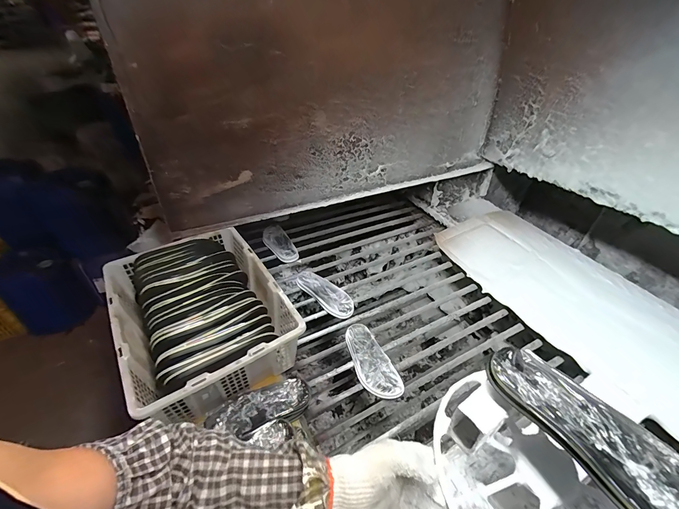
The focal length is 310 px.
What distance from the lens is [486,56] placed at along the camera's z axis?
3.642ft

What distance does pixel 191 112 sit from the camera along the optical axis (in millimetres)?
771

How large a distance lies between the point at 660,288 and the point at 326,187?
1473mm

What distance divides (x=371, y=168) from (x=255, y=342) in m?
0.755

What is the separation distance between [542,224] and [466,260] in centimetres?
89.0

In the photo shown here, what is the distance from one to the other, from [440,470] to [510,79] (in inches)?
50.72

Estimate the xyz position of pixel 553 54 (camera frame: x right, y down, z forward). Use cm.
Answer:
(68.4, -64.1, 100.7)

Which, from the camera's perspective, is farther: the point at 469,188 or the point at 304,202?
the point at 469,188

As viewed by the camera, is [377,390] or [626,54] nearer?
[377,390]

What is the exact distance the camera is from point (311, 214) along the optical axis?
139.9 centimetres

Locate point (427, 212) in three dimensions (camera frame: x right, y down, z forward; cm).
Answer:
(40.2, -19.4, 143.8)

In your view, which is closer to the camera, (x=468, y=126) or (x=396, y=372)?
(x=396, y=372)

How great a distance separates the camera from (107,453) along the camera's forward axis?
299mm

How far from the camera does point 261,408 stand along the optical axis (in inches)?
26.40

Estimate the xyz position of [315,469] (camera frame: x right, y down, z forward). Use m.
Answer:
(-0.028, 0.245, 0.357)

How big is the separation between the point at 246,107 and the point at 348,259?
651 millimetres

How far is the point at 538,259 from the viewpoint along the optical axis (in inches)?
44.16

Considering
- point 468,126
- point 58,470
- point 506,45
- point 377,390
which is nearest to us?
point 58,470

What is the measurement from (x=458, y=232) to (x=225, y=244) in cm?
89.2

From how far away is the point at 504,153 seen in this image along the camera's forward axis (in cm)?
131.1

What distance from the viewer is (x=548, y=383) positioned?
1.228ft

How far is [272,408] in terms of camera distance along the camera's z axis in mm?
668

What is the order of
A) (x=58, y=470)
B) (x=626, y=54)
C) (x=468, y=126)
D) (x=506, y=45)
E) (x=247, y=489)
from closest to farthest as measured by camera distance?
(x=58, y=470)
(x=247, y=489)
(x=626, y=54)
(x=506, y=45)
(x=468, y=126)
